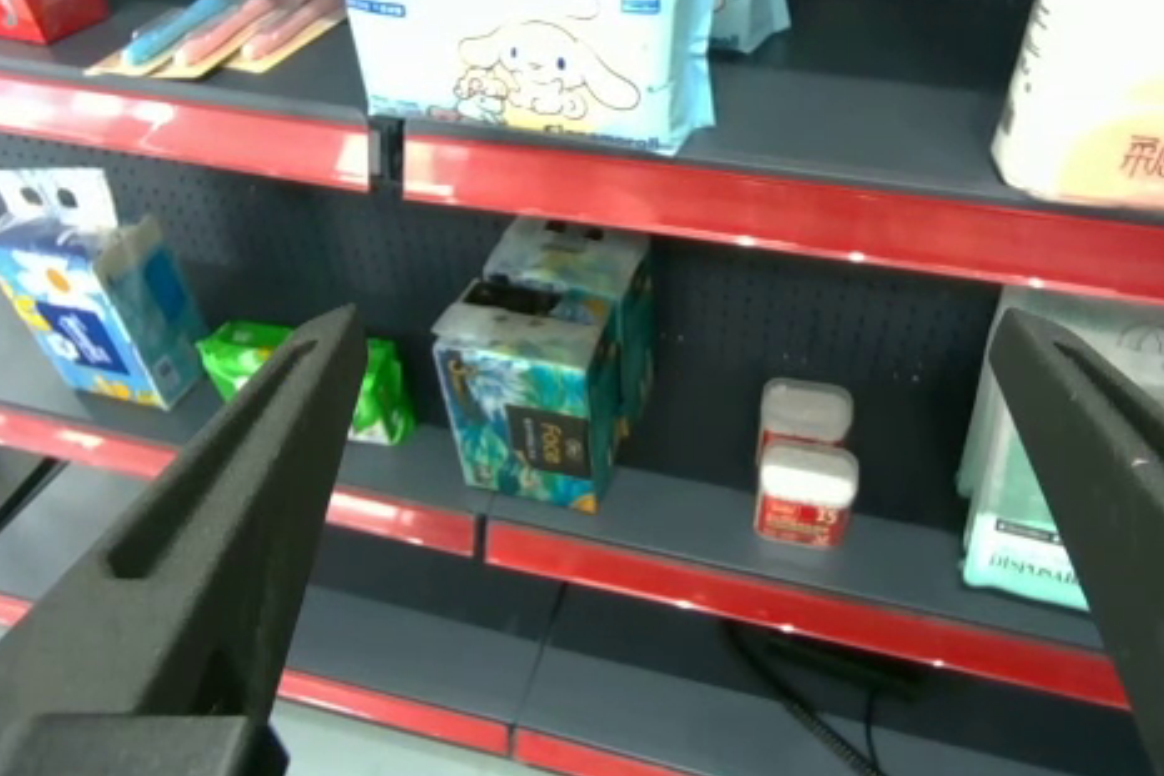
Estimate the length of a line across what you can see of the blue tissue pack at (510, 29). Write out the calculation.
Actual size: about 20.6 cm
Endpoints: (348, 16), (708, 46)
Apparent size = sqrt((708 - 348)^2 + (46 - 16)^2) = 361 px
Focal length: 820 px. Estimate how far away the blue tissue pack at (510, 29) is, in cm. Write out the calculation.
Distance from the camera = focal length * actual size / apparent size = 820 * 20.6 / 361 = 46.8 cm
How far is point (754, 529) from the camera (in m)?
0.757
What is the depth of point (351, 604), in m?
1.066
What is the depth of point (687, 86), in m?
0.473
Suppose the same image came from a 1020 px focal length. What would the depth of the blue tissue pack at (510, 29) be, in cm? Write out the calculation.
Distance from the camera = focal length * actual size / apparent size = 1020 * 20.6 / 361 = 58.2 cm
